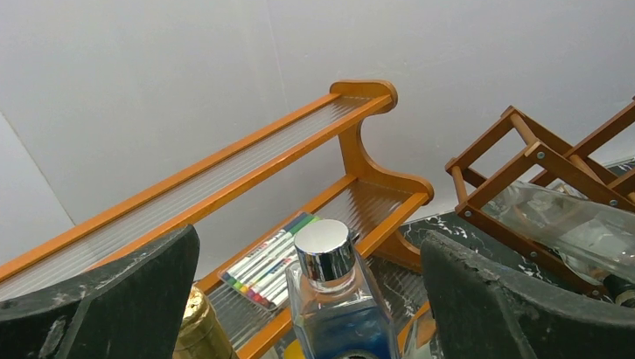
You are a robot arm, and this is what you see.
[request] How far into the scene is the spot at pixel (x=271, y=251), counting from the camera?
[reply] I'd say 456 millimeters.
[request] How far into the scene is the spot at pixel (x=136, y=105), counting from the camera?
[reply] I'd say 585 millimeters.
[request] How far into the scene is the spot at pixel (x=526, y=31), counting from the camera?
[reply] I'd say 641 millimeters.
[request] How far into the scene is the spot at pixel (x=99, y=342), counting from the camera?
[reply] I'd say 83 millimeters.
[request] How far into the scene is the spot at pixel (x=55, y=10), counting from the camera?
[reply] I'd say 514 millimeters.
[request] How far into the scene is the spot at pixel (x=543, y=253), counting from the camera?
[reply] I'd say 467 millimeters.
